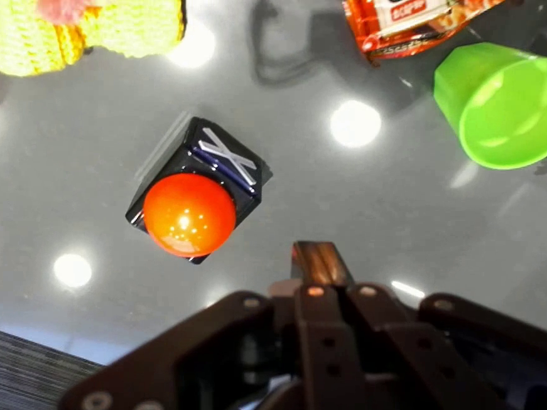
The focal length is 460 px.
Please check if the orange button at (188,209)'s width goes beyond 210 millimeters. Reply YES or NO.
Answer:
NO
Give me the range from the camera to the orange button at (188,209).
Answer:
41.4 centimeters
